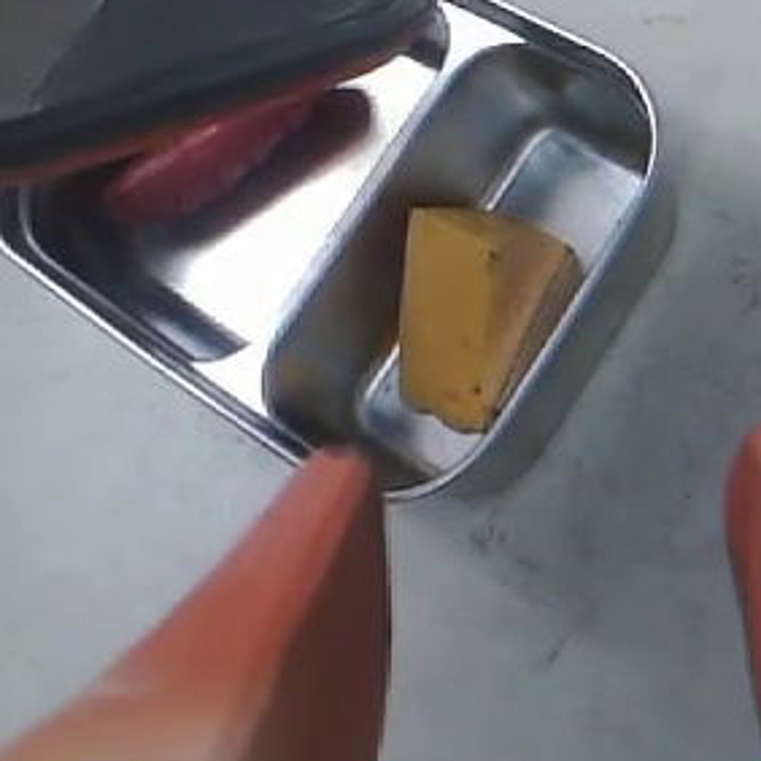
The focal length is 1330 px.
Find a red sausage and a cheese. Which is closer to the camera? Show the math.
Red sausage: pixel (203, 160), depth ≈ 48.7 cm
Cheese: pixel (492, 282), depth ≈ 40.6 cm
Depths: 40.6 < 48.7
Closer: cheese
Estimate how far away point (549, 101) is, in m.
0.45
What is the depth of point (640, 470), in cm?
40.7
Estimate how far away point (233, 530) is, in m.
0.45
